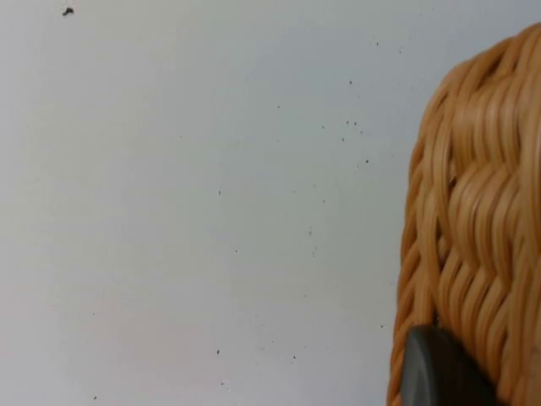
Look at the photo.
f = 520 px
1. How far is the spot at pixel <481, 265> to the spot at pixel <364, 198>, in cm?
Roughly 17 centimeters.
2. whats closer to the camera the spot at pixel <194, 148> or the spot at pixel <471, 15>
The spot at pixel <194, 148>.
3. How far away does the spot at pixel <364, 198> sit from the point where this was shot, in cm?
Roughly 26 centimeters.
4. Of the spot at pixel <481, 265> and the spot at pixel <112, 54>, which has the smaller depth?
The spot at pixel <481, 265>.
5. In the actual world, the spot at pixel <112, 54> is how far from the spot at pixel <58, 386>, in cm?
Roughly 14 centimeters.
